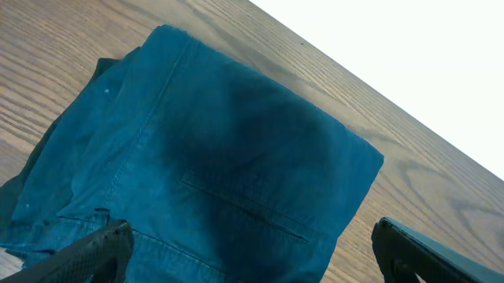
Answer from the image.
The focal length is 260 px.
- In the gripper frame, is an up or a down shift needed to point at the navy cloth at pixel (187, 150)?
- down
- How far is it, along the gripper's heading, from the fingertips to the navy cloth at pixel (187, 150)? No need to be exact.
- about 0.14 m
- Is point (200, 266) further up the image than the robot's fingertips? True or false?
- false
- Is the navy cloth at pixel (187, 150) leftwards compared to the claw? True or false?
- true
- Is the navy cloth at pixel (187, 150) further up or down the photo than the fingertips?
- up
